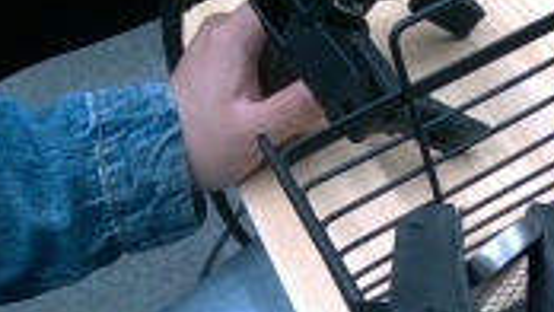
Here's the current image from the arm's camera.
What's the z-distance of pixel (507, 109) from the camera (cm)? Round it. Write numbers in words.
Thirty-six centimetres
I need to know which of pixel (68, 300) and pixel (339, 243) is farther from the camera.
Pixel (68, 300)
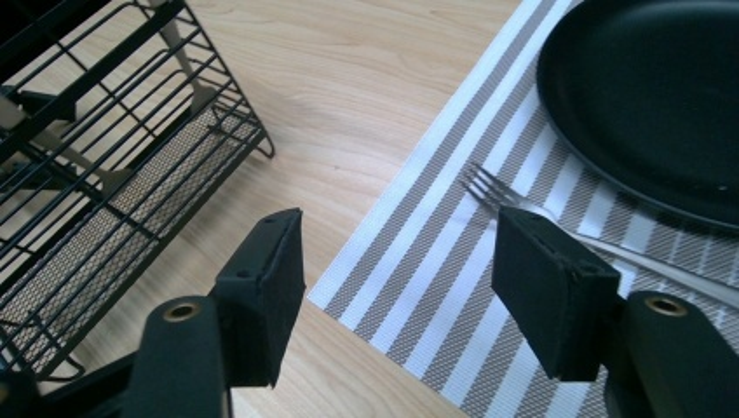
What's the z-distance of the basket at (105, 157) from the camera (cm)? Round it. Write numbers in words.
Twenty-one centimetres
